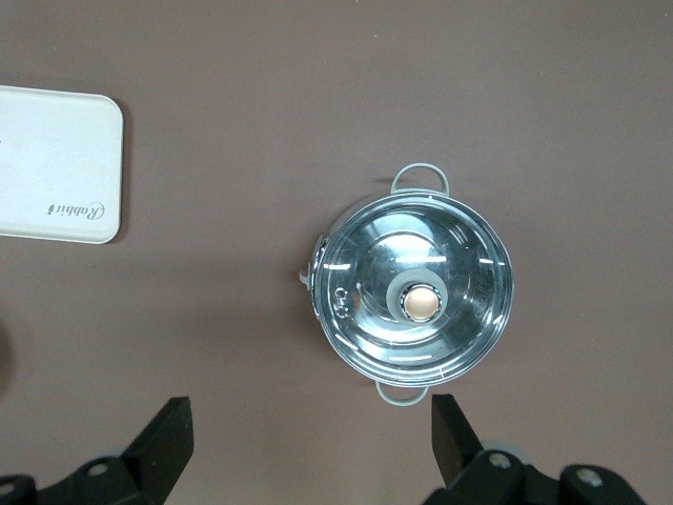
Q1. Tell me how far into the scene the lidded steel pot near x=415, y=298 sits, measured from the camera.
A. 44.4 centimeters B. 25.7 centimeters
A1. A.

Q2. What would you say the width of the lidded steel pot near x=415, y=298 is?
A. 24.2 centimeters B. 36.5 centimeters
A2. A.

